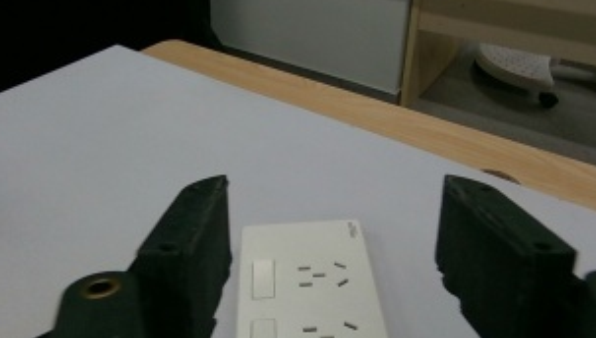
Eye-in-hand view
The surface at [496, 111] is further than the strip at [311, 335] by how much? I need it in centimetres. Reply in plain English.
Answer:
Depth-wise, the surface at [496, 111] exceeds the strip at [311, 335] by 139.6 centimeters.
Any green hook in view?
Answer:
no
